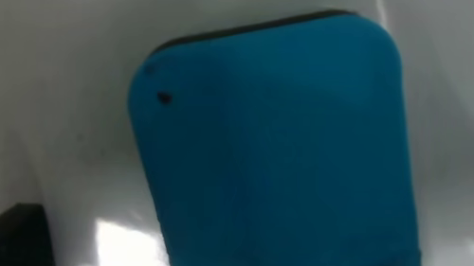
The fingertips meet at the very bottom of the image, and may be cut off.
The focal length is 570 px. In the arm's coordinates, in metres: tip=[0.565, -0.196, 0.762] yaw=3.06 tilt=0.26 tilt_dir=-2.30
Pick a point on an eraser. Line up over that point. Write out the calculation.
Eraser: pixel (280, 166)
Going straight down, the gripper lands at: (299, 259)
Error right in the image: about -0.005 m
Error up in the image: about 0.023 m
Image right, in the arm's axes = (cos(yaw), sin(yaw)) = (cos(3.06), sin(3.06)) = (-0.997, 0.082)
Image up, in the arm's axes = (-sin(yaw), cos(yaw)) = (-0.082, -0.997)
Move = error right * image right + error up * image up = -0.005 * (-0.997, 0.082) + 0.023 * (-0.082, -0.997) = (0.003, -0.023) m
New position = tip + move = (0.565, -0.196) + (0.003, -0.023) = (0.568, -0.219) m
Length of the move = sqrt(0.003^2 + (-0.023)^2) = 0.023 m
Lined up already (within 0.02 m)? 0.023 >= 0.02, so no
